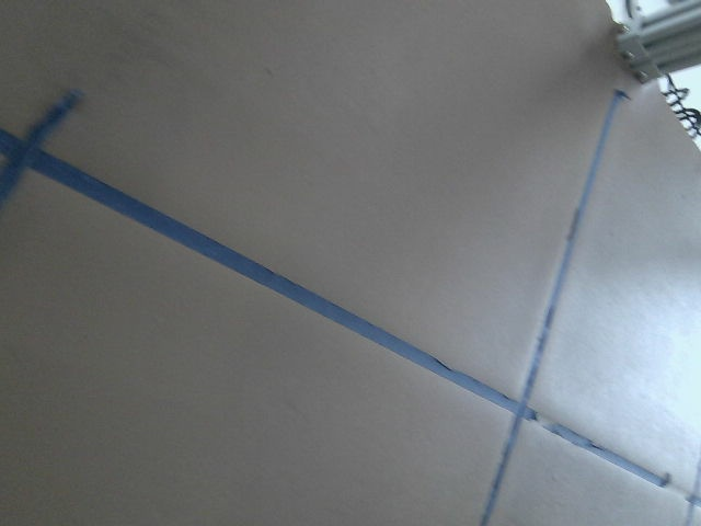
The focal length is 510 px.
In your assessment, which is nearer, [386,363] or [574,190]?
[386,363]

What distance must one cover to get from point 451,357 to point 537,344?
11.4cm

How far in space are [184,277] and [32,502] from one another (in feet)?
0.406

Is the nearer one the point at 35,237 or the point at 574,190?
the point at 35,237

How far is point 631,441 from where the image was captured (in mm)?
579

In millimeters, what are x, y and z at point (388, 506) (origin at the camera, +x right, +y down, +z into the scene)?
(26, 171, 361)

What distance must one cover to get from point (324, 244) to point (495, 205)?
17.6 cm

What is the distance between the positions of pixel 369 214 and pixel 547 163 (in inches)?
8.58

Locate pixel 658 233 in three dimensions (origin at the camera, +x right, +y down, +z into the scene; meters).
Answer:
(0.371, -0.038, 0.614)

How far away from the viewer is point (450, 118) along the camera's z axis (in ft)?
1.299

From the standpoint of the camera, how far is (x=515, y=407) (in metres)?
0.448

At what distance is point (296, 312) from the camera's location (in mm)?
315

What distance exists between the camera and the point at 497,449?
434 mm

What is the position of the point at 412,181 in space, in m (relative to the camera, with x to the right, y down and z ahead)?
(0.045, -0.062, 0.372)

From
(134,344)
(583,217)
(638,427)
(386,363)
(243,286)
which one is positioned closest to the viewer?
(134,344)

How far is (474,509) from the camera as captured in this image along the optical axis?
0.418 meters

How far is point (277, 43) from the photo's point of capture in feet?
1.002

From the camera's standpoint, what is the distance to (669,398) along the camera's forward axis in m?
0.640

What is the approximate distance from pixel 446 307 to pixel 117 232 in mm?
241

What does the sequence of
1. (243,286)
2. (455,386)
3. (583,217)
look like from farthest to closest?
(583,217) > (455,386) > (243,286)

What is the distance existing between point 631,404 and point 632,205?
0.226 m

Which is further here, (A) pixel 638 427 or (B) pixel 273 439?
(A) pixel 638 427

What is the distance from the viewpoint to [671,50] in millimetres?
505
